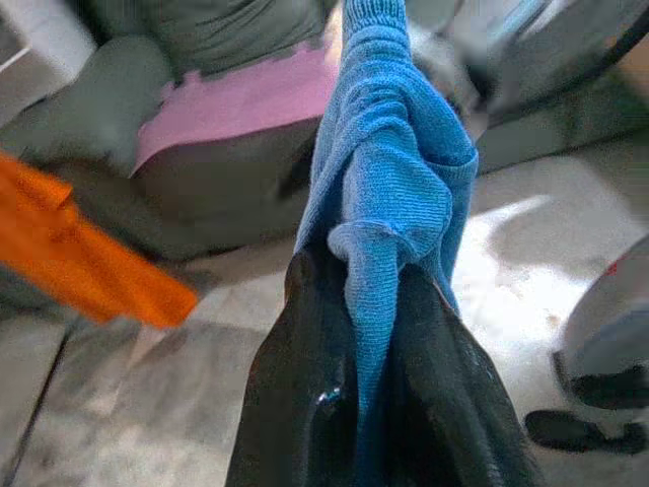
From the lens, pixel 187,462 is about 91 cm away.
Pixel 115,472 sits deeper in the scene than pixel 411,277, by 87 cm.
Measured from the camera, the farther of pixel 409,244 and pixel 489,311 is pixel 489,311.
The 3D distance between pixel 532,294 and pixel 190,466 comes to 86 cm.
From the viewpoint of this photo, pixel 532,294 is 94 cm away.
